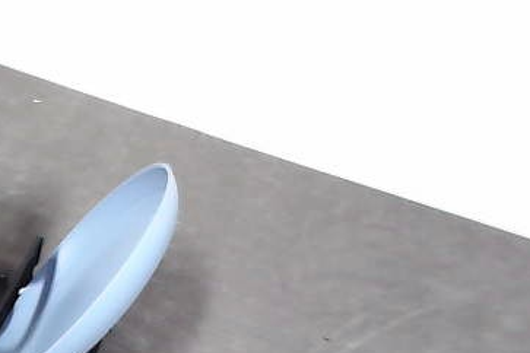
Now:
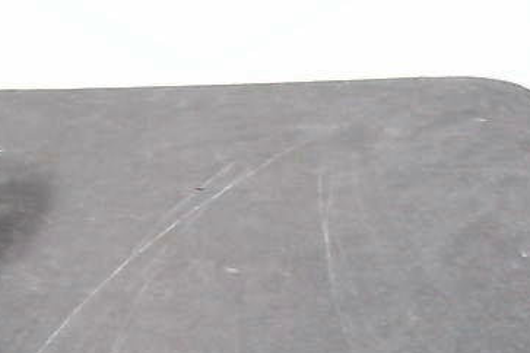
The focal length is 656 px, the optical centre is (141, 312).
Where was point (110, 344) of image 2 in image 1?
out of view
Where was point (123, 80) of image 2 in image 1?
[296, 157]
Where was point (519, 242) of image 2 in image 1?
out of view
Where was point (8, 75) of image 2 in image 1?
[198, 118]
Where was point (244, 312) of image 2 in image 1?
out of view
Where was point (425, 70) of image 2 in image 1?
out of view
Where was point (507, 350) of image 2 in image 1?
out of view
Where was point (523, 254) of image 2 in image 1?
out of view
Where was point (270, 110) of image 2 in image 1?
[414, 247]
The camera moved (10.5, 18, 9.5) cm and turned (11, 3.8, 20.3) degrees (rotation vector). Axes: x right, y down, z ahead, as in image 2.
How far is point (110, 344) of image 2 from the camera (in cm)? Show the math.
Match in image 1: out of view, so can't triangulate
Depth by eye ≈ 34.6 cm
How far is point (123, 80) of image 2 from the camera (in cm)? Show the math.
Match in image 1: (296, 157)
Lens distortion: small
Corrected for the turn = (296, 157) rotated by (-11, -3.8, -20.3) degrees = (208, 250)
Disparity in y = 250 - 80 = 170 px
Pixels from centre = 250 - 312 = -62 px
Depth = (focal length × move down - pixels from centre × move ahead) / disparity = (656 × 18 - (-62) × 9.5) / 170 = (11808 - (-589)) / 170 = 12397 / 170 = 72.9 cm
